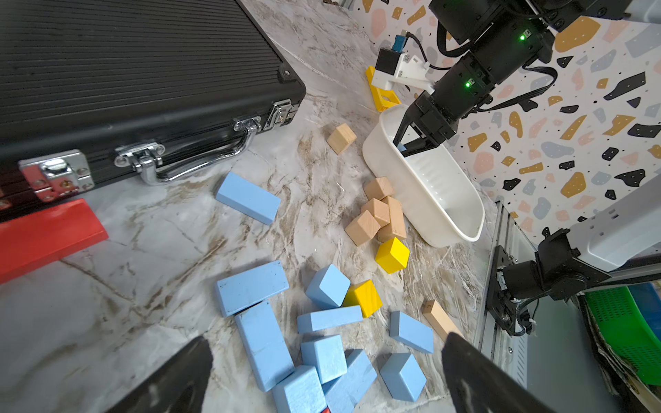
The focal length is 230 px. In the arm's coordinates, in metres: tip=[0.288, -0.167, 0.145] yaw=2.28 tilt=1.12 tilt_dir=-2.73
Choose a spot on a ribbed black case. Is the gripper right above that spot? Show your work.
Ribbed black case: at (118, 73)
Where the gripper would land: (244, 359)
Gap right in the image ≈ -0.140 m
Gap up in the image ≈ 0.165 m
Image right, in the arm's axes = (cos(yaw), sin(yaw)) = (cos(2.28), sin(2.28)) = (-0.651, 0.759)
Image up, in the arm's axes = (-sin(yaw), cos(yaw)) = (-0.759, -0.651)
Move = gap right * image right + gap up * image up = -0.140 * (-0.651, 0.759) + 0.165 * (-0.759, -0.651) = (-0.034, -0.214) m
Goal = tip + move = (0.288, -0.167) + (-0.034, -0.214) = (0.254, -0.381) m
Distance to move = sqrt((-0.034)^2 + (-0.214)^2) = 0.217 m
Lined up (within 0.02 m)? 0.217 >= 0.02, so no
